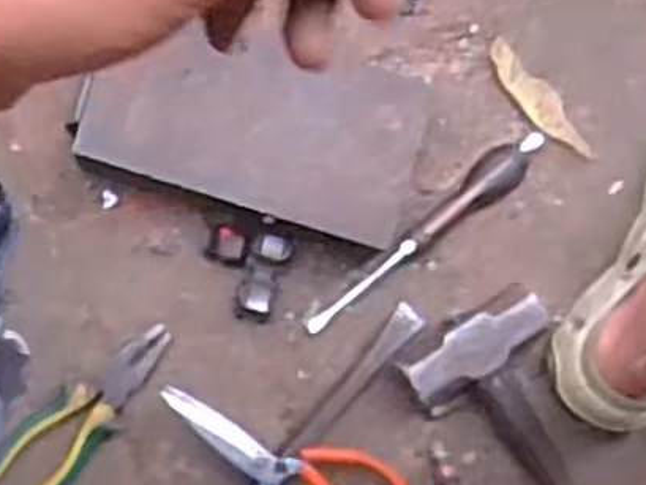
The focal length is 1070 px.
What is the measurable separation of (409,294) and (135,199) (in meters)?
0.208

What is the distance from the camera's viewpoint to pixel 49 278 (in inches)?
29.75

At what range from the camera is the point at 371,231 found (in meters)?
0.727

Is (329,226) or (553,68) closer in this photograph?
(329,226)

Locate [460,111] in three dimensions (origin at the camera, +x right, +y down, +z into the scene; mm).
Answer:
(95, -91, 794)

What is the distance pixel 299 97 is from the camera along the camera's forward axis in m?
0.732

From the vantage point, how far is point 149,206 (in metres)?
0.762

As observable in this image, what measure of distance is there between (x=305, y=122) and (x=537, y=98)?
0.180 meters

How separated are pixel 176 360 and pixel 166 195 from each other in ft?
0.389

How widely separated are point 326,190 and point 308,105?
0.192ft

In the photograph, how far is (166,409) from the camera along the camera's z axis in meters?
0.749

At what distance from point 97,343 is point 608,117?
39.9 cm

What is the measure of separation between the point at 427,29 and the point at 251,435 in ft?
1.043

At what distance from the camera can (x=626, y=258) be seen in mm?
760

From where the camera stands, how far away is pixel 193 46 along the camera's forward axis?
71.2 centimetres

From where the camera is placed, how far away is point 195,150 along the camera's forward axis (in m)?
0.717

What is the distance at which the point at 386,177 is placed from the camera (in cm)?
72.3

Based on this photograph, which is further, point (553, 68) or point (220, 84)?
point (553, 68)

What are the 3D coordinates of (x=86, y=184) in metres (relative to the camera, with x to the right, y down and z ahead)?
(-0.170, -0.042, 0.761)

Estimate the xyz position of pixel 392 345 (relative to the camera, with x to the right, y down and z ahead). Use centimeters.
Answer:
(4.8, 7.3, 77.0)
